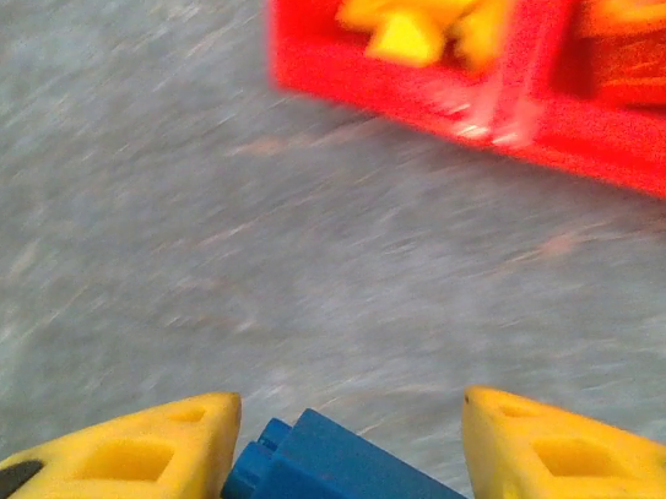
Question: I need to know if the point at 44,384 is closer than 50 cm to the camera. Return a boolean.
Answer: true

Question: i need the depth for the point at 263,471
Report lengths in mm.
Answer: approx. 71 mm

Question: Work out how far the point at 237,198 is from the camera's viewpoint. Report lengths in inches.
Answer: approx. 10.7 in

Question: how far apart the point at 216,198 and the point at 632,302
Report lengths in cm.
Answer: approx. 21.6 cm

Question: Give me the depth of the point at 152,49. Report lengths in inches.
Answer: approx. 12.6 in

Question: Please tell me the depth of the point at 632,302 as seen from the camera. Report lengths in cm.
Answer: approx. 20.6 cm

